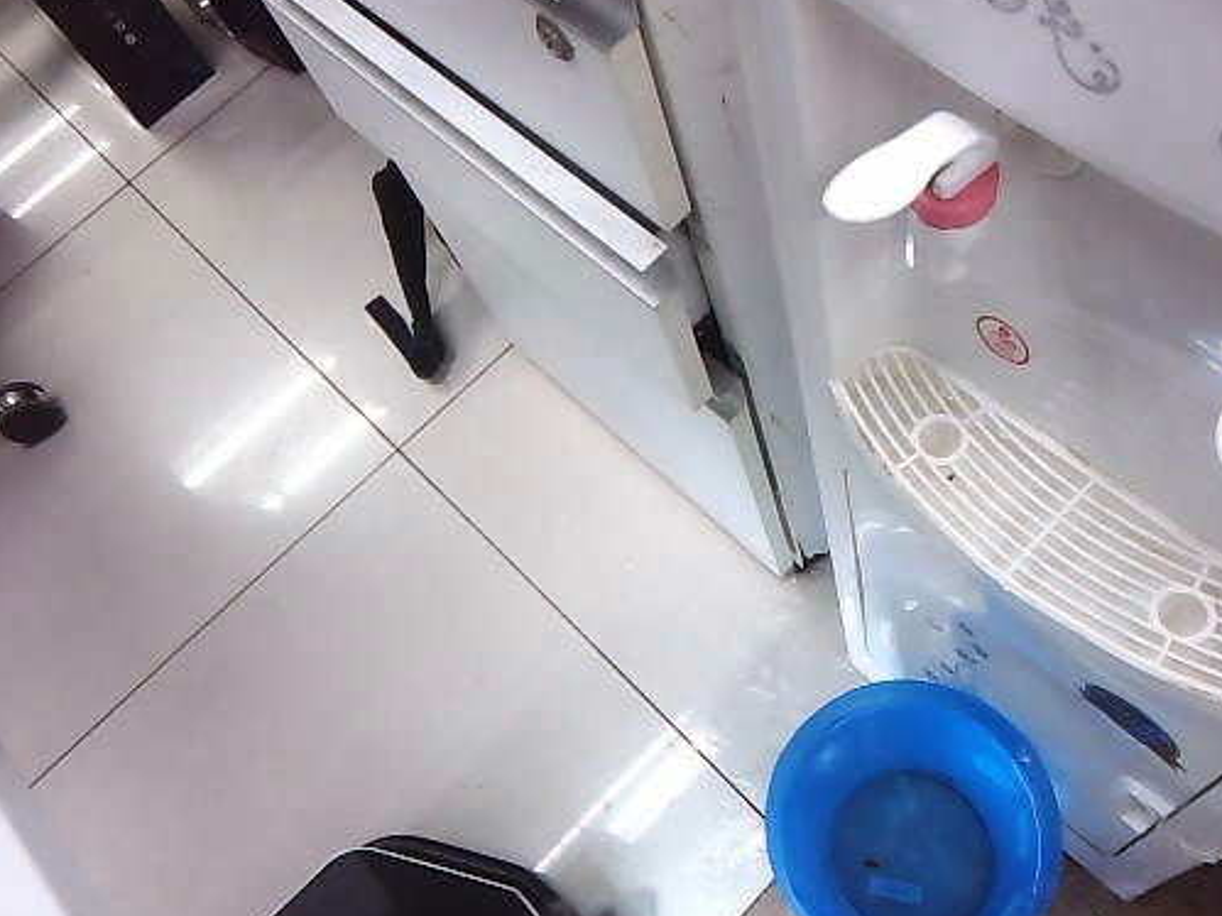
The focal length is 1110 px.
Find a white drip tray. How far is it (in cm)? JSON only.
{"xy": [1032, 513], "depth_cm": 46.9}
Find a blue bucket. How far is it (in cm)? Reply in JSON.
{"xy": [912, 802], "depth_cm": 91.5}
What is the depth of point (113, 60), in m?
1.591
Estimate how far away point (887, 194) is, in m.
0.281
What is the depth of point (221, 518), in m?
1.313
